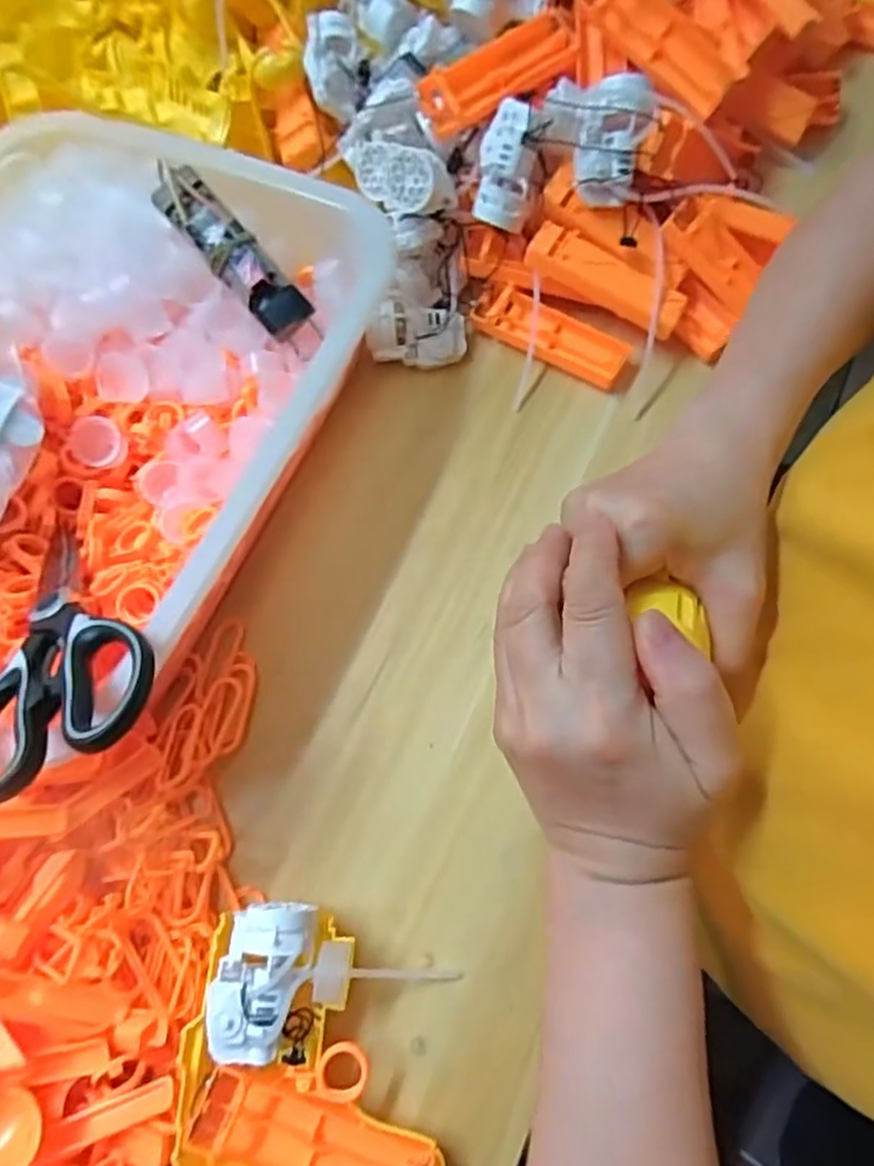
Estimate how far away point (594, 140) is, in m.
0.412
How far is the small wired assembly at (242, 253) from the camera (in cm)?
41.1
